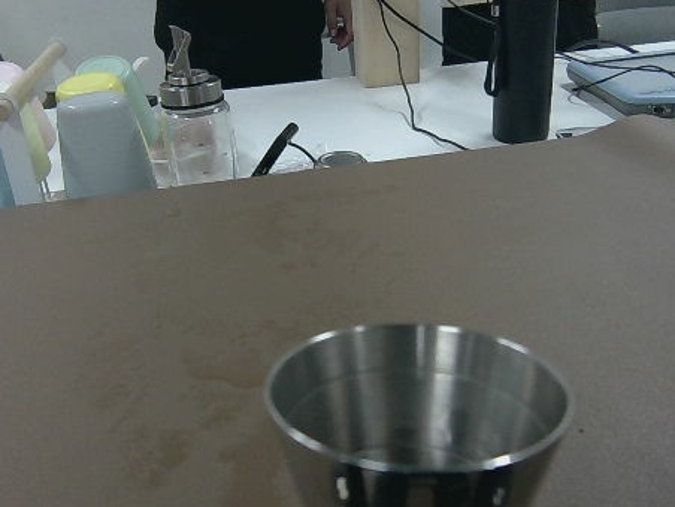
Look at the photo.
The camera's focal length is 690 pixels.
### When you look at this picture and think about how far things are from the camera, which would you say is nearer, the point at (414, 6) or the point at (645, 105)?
the point at (645, 105)

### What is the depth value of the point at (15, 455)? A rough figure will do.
roughly 29 cm

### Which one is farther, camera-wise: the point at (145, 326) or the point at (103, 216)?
the point at (103, 216)

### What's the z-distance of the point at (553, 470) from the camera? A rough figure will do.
roughly 26 cm

